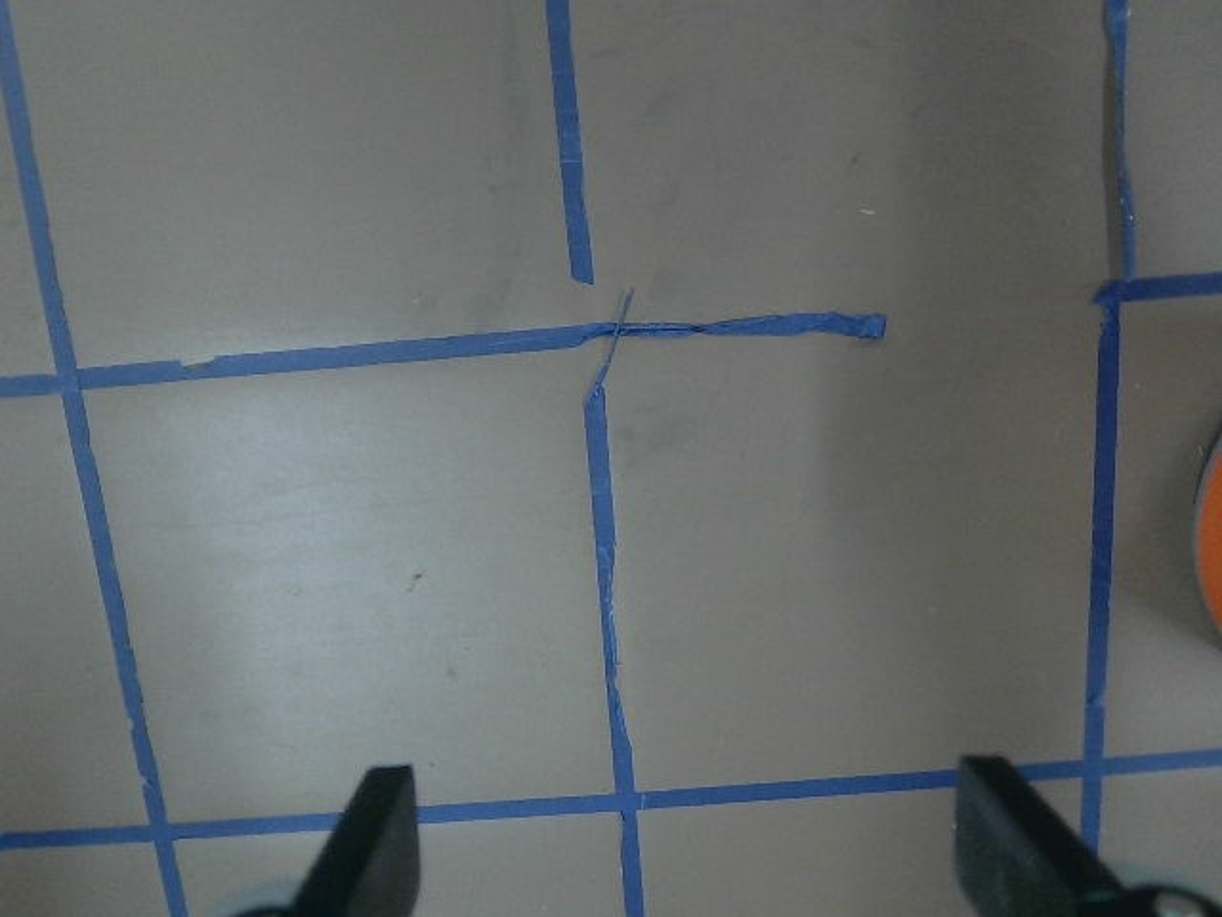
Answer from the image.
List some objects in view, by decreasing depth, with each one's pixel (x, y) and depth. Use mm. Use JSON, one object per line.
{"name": "blue tape", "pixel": [132, 833], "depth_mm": 467}
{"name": "blue tape", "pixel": [304, 822], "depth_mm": 465}
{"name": "blue tape", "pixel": [485, 810], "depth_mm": 462}
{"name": "blue tape", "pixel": [797, 789], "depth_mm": 458}
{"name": "blue tape", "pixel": [1062, 768], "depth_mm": 455}
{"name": "blue tape", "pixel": [1159, 763], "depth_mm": 453}
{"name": "blue tape", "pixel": [600, 474], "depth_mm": 422}
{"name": "blue tape", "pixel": [29, 384], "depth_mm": 414}
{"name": "blue tape", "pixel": [1110, 339], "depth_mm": 407}
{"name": "blue tape", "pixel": [863, 327], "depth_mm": 406}
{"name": "blue tape", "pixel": [1171, 287], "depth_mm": 401}
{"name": "blue tape", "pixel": [573, 216], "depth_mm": 397}
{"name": "blue tape", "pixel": [1117, 31], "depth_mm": 378}

